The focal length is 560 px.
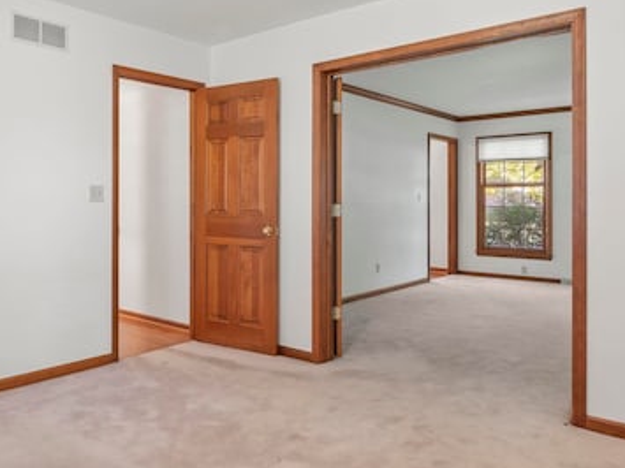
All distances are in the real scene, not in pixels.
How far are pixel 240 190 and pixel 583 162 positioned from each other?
7.89 feet

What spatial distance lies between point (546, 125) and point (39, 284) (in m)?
7.81

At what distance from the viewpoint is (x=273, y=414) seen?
315 centimetres

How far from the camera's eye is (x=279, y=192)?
433cm

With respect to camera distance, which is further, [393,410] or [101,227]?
[101,227]

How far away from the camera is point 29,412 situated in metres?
3.02

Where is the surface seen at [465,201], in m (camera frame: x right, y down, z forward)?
(2.48, -0.56, 9.60)

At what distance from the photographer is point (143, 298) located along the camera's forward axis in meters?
5.32

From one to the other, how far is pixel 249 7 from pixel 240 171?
4.19 ft

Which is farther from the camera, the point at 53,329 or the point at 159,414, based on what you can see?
the point at 53,329

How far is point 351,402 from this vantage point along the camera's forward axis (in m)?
3.41

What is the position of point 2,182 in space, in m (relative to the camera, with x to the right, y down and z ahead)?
(-1.97, -0.33, 3.30)

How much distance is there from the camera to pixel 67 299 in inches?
147

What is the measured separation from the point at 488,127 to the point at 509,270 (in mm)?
2298

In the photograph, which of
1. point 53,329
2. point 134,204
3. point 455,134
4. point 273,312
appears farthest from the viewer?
point 455,134

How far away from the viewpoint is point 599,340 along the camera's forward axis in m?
3.13

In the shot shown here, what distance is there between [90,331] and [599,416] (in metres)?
3.14

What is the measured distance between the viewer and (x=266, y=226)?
4.32 m

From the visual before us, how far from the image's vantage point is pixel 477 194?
9469 millimetres

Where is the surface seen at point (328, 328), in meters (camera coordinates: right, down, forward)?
(0.10, 0.70, 4.26)

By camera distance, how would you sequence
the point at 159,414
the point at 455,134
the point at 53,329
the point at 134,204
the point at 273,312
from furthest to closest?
the point at 455,134 > the point at 134,204 > the point at 273,312 > the point at 53,329 > the point at 159,414

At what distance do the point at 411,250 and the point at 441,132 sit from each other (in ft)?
6.85

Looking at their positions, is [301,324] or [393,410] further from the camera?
[301,324]
